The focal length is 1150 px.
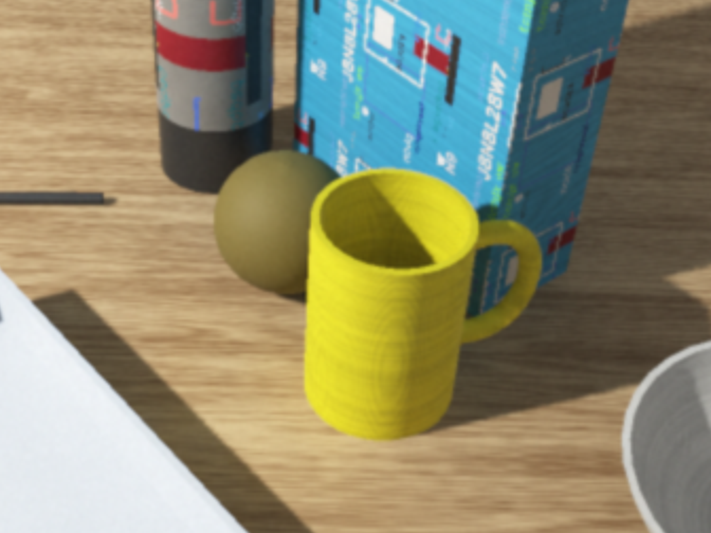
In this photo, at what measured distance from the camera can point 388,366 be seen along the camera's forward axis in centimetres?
45.2

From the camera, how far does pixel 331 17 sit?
53.4 cm

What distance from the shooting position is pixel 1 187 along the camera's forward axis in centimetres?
59.2

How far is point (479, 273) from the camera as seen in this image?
1.711 ft

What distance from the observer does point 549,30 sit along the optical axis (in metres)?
0.443

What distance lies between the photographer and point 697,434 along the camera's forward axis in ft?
1.561
